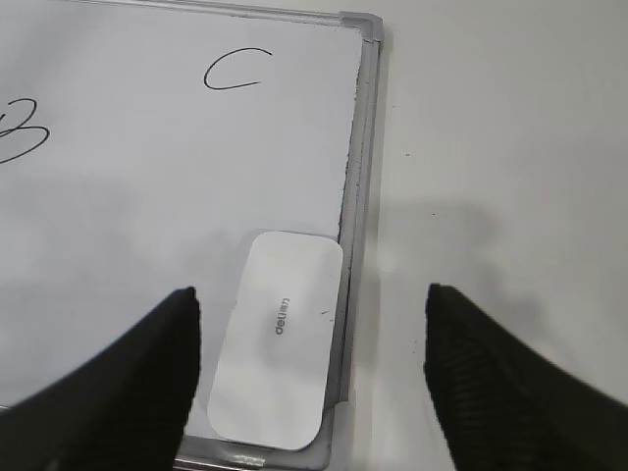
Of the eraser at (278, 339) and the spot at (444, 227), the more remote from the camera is the spot at (444, 227).
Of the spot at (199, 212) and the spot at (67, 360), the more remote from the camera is the spot at (199, 212).
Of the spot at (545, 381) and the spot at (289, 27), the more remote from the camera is the spot at (289, 27).
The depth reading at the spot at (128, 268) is 34.6 centimetres.
